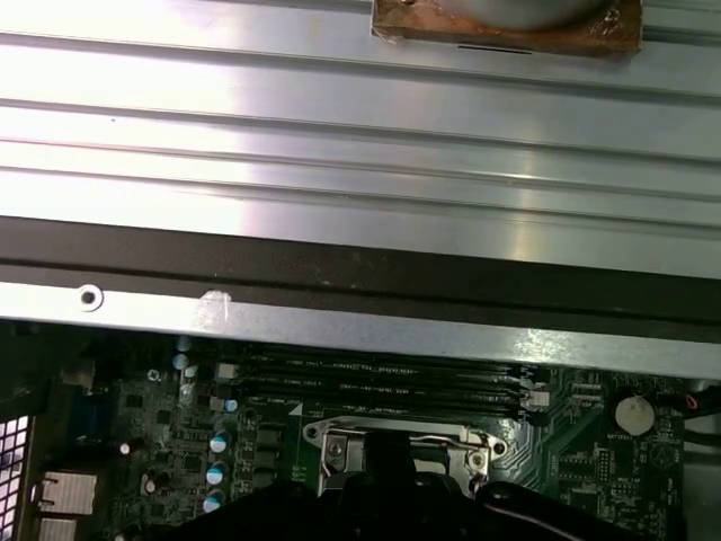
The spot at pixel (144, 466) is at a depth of 8.8 inches.
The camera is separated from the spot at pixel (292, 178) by 10.5 inches.
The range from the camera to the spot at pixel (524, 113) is 10.5 inches.
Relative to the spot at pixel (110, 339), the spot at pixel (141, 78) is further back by 1.6 inches.
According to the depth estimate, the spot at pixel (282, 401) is 8.9 inches from the camera.
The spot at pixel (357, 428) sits 8.8 inches from the camera.
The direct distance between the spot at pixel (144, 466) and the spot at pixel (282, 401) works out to 3.0 inches.
